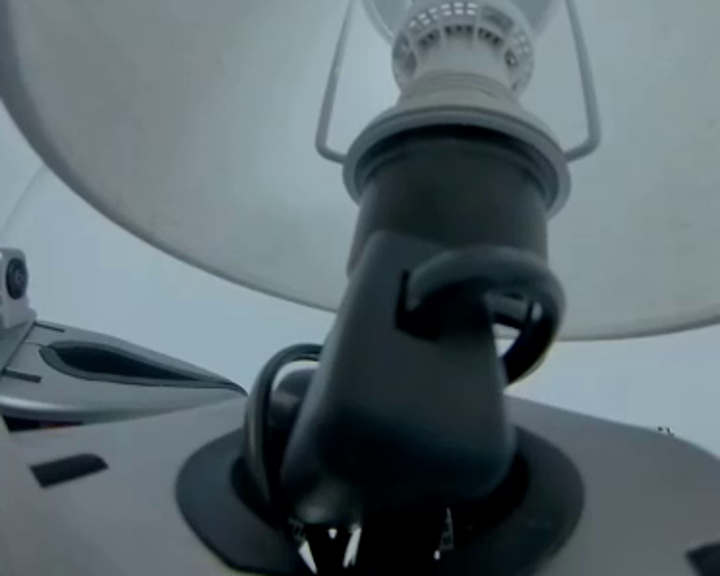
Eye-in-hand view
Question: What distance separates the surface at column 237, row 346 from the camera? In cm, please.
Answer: 73.6

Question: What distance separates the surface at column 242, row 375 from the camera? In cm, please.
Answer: 76.4

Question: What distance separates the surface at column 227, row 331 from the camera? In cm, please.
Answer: 70.1

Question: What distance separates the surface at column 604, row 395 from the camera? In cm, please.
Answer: 70.9

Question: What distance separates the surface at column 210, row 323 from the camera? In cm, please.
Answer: 65.3

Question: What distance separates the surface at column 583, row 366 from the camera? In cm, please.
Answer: 76.0

